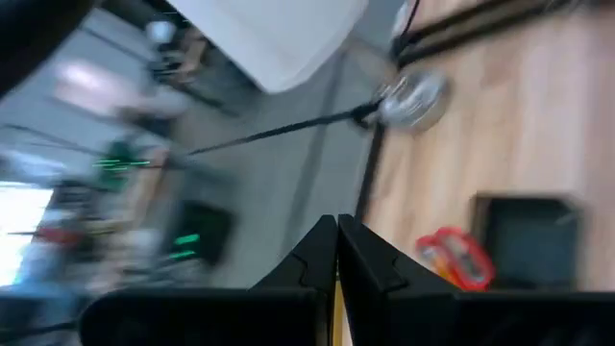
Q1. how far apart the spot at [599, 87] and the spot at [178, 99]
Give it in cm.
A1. approx. 441.6 centimetres

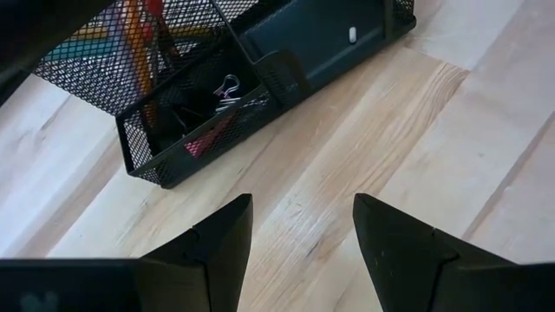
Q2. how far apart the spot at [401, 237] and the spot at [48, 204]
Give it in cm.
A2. approx. 29.6 centimetres

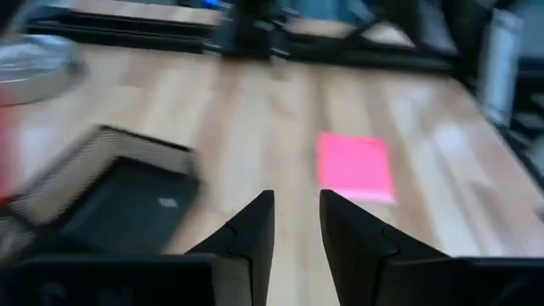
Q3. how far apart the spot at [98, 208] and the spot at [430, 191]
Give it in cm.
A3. approx. 33.7 centimetres

